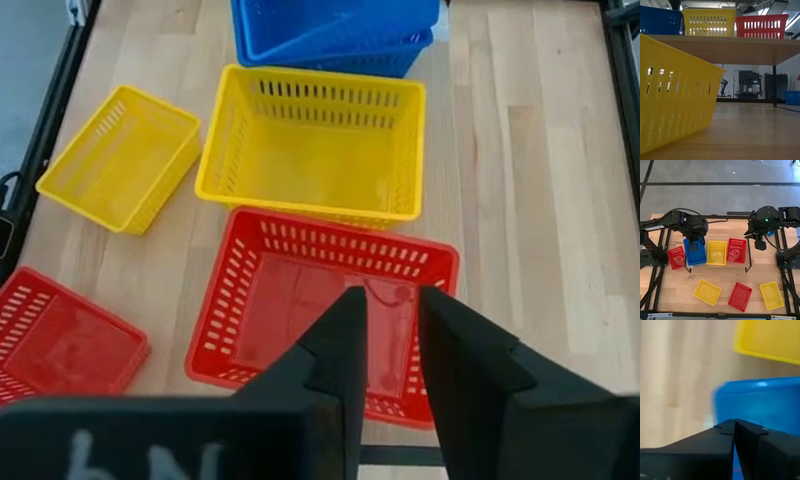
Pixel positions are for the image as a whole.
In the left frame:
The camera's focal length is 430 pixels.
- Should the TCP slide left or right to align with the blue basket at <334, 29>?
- left
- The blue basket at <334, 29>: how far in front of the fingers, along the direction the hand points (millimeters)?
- 272 mm
